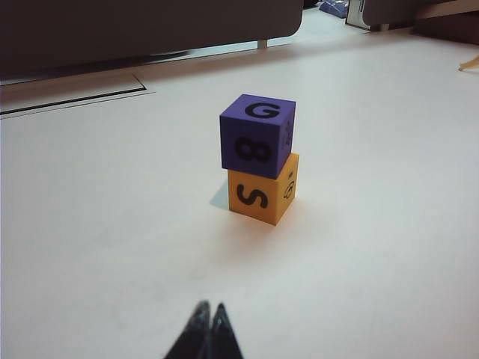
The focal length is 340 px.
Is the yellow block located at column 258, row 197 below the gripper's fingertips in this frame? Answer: No.
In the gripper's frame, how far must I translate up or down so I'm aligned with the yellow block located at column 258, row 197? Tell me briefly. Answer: It's 8.3 cm down.
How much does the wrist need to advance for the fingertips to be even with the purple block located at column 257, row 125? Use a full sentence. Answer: The purple block located at column 257, row 125 lies ahead of the gripper tips, along the gripper axis, by 18.9 cm.
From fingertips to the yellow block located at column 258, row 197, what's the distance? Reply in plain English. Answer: Straight-line range from the fingertips to the yellow block located at column 258, row 197: 21.3 cm.
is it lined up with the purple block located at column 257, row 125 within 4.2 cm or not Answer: Yes.
